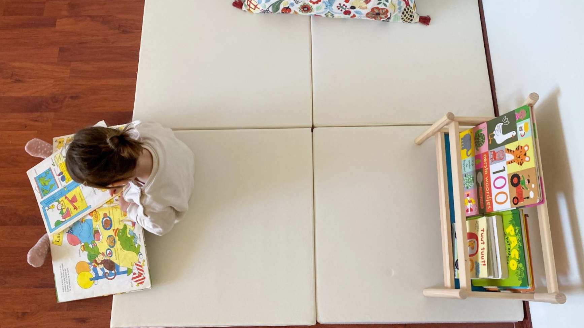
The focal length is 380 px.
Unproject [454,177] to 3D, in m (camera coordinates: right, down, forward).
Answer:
(0.50, 0.04, 1.15)

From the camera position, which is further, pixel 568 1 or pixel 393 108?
pixel 393 108

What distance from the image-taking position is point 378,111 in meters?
1.44

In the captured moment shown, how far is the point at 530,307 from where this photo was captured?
127 cm

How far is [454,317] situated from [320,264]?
0.47 metres

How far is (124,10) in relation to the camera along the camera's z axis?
183cm

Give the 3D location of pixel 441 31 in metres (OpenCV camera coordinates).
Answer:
(0.62, -0.55, 1.55)

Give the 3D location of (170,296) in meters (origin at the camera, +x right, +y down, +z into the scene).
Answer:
(-0.41, 0.45, 1.30)

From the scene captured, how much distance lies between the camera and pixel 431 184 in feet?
4.44

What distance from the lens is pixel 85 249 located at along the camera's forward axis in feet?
4.44

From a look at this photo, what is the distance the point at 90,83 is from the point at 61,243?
74cm

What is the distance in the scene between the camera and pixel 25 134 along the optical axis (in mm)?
1676

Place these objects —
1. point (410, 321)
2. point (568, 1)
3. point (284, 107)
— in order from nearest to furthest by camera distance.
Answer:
point (568, 1)
point (410, 321)
point (284, 107)

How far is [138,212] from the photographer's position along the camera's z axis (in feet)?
3.97

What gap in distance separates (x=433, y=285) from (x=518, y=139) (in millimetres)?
548

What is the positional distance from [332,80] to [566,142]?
805 mm

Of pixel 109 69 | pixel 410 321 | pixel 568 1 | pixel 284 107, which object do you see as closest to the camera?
pixel 568 1

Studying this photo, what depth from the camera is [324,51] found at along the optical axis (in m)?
1.54

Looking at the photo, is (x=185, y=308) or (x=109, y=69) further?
(x=109, y=69)

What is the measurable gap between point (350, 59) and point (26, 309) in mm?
1593

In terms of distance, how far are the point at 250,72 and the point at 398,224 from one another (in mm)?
818

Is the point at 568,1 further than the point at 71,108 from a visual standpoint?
No

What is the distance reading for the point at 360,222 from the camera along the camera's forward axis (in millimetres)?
1326
